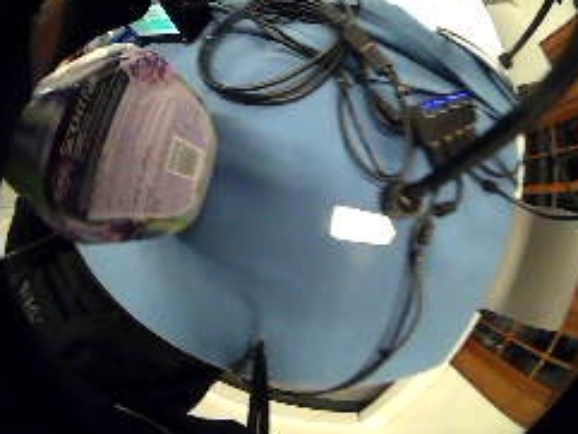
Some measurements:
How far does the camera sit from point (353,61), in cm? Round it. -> Point (353,61) sits about 13 centimeters away.
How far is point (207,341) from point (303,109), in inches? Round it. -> Straight line: 10 inches.
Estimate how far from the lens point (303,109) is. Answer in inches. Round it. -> Around 6 inches.
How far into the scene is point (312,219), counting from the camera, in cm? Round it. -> 15 centimeters from the camera.
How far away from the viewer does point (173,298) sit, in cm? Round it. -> About 16 centimeters from the camera.
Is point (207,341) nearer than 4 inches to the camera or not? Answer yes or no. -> no
